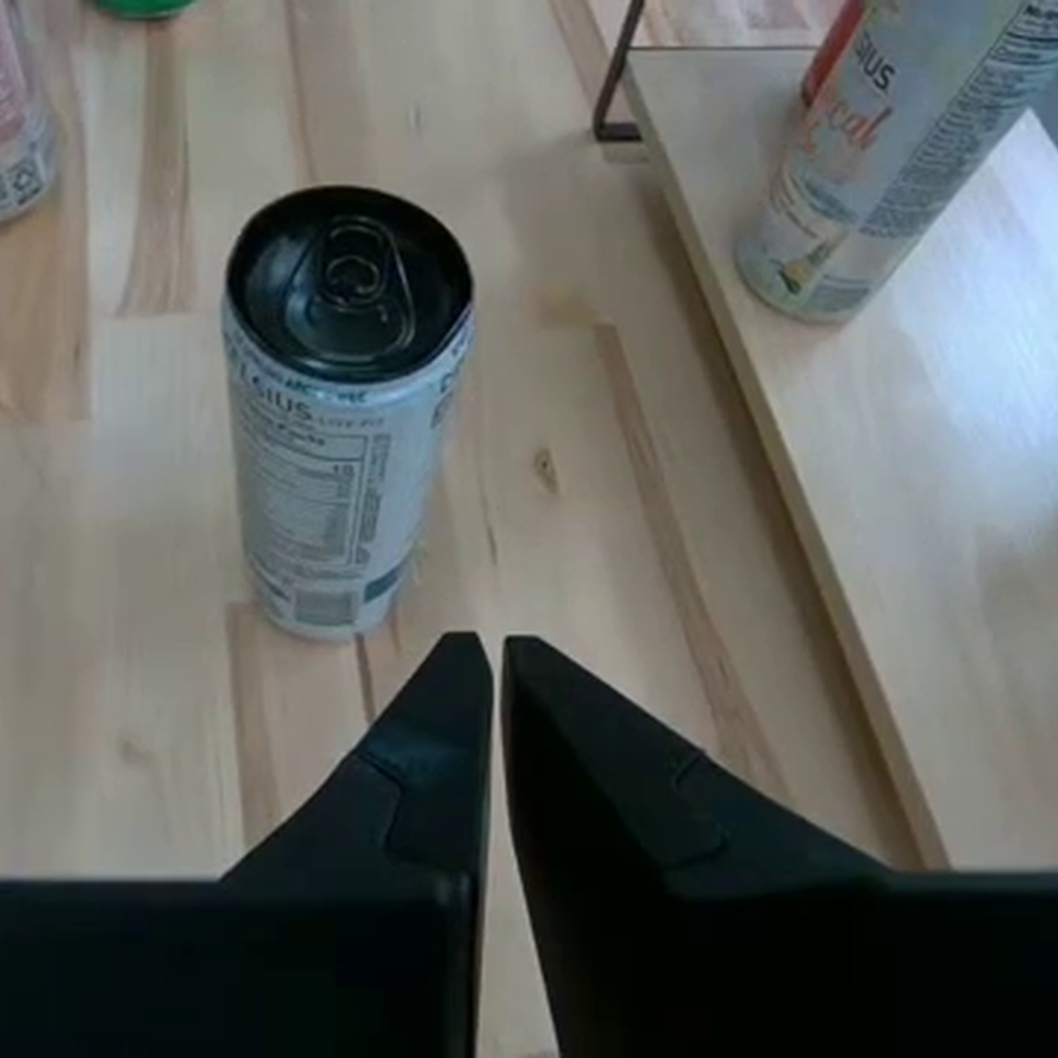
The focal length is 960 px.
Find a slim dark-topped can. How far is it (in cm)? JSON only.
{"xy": [348, 318], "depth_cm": 20.7}
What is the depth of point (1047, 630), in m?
0.319
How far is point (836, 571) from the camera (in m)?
0.323
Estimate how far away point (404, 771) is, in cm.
7.2
